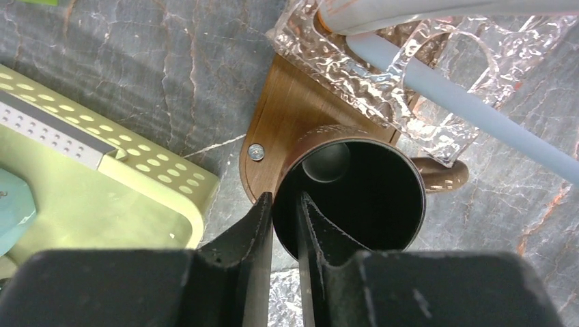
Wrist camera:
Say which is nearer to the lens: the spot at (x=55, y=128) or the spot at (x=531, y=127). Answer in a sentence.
Between the spot at (x=55, y=128) and the spot at (x=531, y=127), the one more in the foreground is the spot at (x=55, y=128).
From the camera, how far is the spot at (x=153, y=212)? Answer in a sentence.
The image puts the spot at (x=153, y=212) at a depth of 0.250 m.
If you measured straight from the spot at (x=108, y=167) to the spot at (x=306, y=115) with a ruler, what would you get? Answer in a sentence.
The distance of the spot at (x=108, y=167) from the spot at (x=306, y=115) is about 0.123 m.
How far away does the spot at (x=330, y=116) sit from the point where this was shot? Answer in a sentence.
From the lens, the spot at (x=330, y=116) is about 0.203 m away.
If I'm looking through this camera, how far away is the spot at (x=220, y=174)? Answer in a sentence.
Measured from the camera, the spot at (x=220, y=174) is 0.243 m away.
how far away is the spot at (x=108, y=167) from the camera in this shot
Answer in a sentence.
Looking through the camera, the spot at (x=108, y=167) is about 0.154 m away.
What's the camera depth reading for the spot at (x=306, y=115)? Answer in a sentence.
The spot at (x=306, y=115) is at a depth of 0.203 m.
